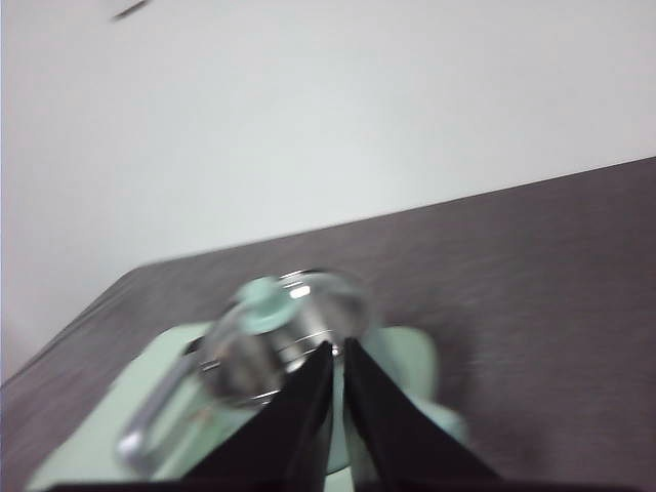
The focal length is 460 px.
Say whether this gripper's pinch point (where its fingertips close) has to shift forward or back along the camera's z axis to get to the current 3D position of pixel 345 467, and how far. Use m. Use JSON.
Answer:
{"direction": "forward", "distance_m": 0.228}

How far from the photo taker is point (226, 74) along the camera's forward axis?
0.80 m

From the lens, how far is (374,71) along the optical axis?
2.339ft

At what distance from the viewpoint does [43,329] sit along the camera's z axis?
145.6 centimetres

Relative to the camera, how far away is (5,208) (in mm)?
1167

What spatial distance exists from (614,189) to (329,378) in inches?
25.65

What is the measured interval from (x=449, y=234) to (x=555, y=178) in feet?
0.61

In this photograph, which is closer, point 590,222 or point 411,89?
point 590,222

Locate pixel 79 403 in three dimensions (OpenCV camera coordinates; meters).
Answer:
(-0.378, 0.234, 0.684)

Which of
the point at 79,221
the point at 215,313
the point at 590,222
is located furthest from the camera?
the point at 79,221

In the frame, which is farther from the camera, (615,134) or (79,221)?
(79,221)

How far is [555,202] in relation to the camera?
65.3 centimetres

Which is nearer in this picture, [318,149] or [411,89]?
[411,89]

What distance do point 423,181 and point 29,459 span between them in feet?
2.31

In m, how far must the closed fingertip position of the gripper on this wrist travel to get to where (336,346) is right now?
0.27

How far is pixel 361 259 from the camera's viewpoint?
0.73 meters

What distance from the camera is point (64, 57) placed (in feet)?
2.86

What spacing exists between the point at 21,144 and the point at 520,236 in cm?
104.6

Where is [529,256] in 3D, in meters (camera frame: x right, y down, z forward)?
(0.238, 0.015, 0.572)

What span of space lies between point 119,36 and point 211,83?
183mm

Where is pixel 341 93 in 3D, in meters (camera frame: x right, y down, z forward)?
(0.009, -0.244, 0.748)

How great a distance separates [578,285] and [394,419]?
48.6 cm

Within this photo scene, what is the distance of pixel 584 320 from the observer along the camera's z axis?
0.46 metres

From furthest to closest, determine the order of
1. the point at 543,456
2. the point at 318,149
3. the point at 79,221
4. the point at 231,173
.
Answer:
1. the point at 79,221
2. the point at 231,173
3. the point at 318,149
4. the point at 543,456

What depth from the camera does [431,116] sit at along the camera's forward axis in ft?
2.37

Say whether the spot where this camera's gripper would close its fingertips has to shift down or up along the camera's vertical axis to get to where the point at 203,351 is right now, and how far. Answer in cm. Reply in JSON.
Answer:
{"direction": "down", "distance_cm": 6.2}

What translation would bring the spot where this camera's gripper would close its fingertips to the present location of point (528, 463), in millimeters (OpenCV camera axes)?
(147, 140, 235)
